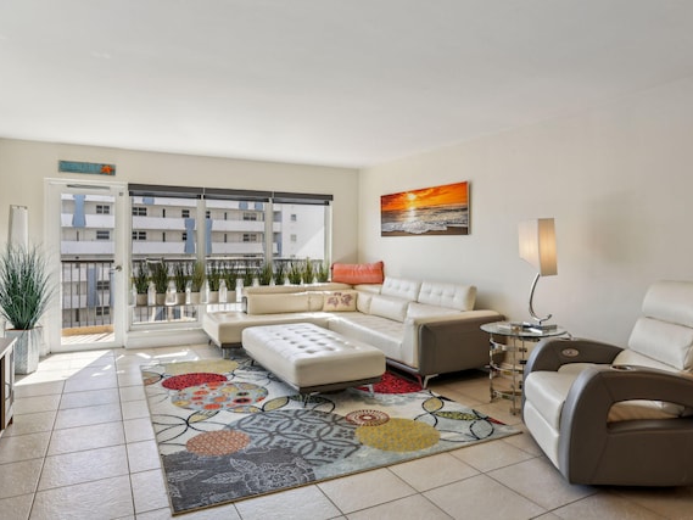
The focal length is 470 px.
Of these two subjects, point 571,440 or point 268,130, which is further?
point 268,130

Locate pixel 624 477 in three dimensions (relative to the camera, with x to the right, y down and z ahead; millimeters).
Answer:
(1441, 1132, 2463)

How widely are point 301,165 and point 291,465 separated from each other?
16.3 ft

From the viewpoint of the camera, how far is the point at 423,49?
2898mm

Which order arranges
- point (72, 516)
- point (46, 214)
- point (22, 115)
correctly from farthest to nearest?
point (46, 214) → point (22, 115) → point (72, 516)

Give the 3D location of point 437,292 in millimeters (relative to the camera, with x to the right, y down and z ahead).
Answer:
(1008, 363, 5225)

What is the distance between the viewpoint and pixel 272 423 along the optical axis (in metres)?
3.47

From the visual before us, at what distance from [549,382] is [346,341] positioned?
74.6 inches

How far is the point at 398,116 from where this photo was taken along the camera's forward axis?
4.39 m

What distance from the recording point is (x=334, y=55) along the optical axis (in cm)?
299

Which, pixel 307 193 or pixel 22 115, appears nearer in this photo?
pixel 22 115

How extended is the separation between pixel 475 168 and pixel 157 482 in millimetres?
4231

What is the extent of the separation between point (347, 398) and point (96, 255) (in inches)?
154

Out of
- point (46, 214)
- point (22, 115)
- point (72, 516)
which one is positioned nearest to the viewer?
point (72, 516)

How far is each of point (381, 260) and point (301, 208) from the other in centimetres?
146

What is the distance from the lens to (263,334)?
4.71m

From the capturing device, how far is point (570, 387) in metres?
2.62

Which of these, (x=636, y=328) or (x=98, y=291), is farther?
(x=98, y=291)

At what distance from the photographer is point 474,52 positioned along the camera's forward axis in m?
2.94

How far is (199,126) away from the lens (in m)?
4.71

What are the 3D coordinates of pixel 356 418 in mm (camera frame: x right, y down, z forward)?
(73, 1192, 3559)

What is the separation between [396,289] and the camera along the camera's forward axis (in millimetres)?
5918

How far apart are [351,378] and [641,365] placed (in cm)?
204
